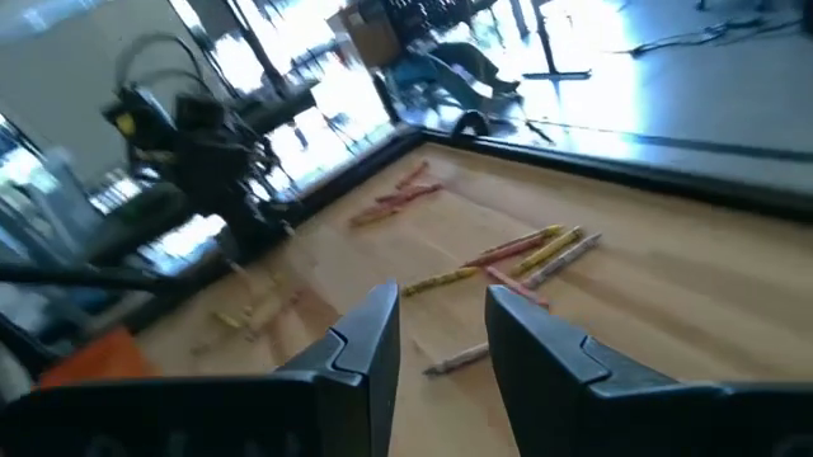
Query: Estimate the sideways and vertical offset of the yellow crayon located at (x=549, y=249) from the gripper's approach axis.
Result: The sideways and vertical offset from the gripper's axis to the yellow crayon located at (x=549, y=249) is 12.1 cm to the right and 10.4 cm down.
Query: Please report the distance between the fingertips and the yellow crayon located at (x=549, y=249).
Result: The yellow crayon located at (x=549, y=249) lies roughly 31.8 cm from the fingertips.
